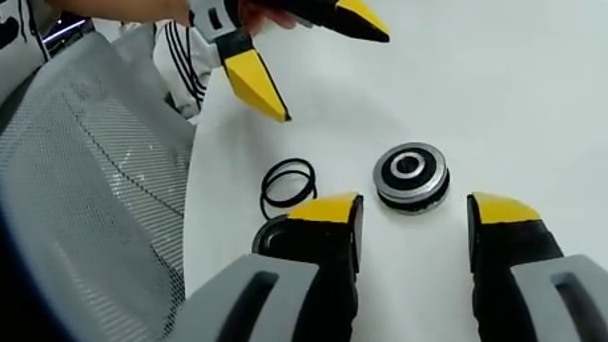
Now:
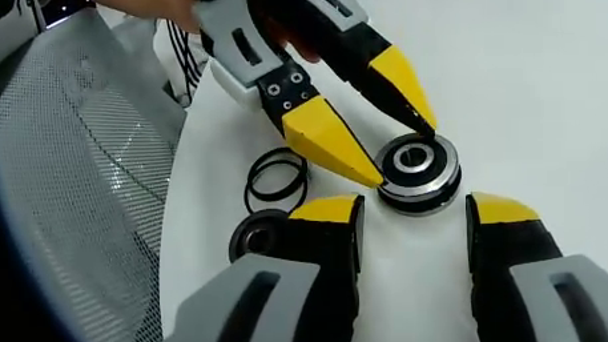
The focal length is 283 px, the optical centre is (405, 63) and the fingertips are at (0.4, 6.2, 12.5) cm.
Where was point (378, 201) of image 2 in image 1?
[377, 202]
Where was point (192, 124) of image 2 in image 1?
[202, 136]
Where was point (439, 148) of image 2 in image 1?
[429, 156]
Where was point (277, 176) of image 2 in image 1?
[289, 185]
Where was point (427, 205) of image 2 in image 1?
[421, 205]
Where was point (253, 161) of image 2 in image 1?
[266, 171]
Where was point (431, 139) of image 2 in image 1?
[423, 148]
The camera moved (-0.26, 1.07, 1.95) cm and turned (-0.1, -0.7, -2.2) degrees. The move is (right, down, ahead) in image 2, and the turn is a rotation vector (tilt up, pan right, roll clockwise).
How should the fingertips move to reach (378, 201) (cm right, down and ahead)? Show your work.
In image 1: (377, 202)
Lens distortion: too large to triangulate
Estimated depth: about 13.1 cm
Right of the camera: about -1.4 cm
Down from the camera: about 7.0 cm
Offset = (right, down, depth) - fingertips = (-1.4, 7.0, 13.1) - (0.4, 6.2, 12.5) = (-1.8, 0.8, 0.6) cm
Between the fingers? maybe
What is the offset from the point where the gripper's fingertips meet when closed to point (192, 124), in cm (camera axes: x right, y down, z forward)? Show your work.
In image 1: (202, 136)
Lens distortion: too large to triangulate
Estimated depth: about 23.3 cm
Right of the camera: about -22.7 cm
Down from the camera: about 6.4 cm
Offset = (right, down, depth) - fingertips = (-22.7, 6.4, 23.3) - (0.4, 6.2, 12.5) = (-23.1, 0.2, 10.8) cm
Between the fingers? no
